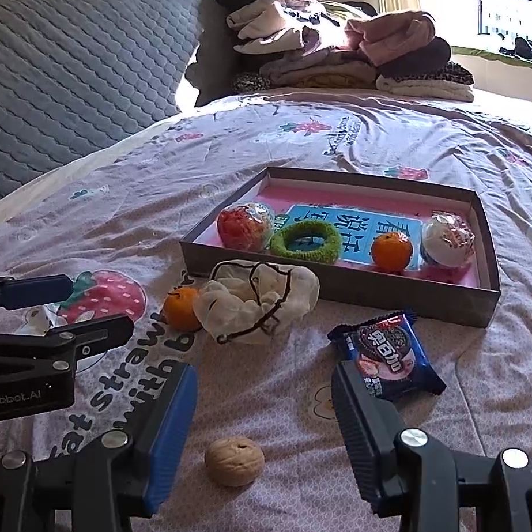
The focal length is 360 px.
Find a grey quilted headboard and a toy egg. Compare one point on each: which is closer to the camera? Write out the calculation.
Grey quilted headboard: pixel (28, 77), depth ≈ 60.9 cm
Toy egg: pixel (246, 226), depth ≈ 33.4 cm
Comparison: 33.4 < 60.9
Answer: toy egg
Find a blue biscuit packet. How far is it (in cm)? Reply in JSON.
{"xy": [384, 345], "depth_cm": 22.8}
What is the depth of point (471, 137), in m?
0.635
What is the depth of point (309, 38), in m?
1.172
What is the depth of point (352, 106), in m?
0.872
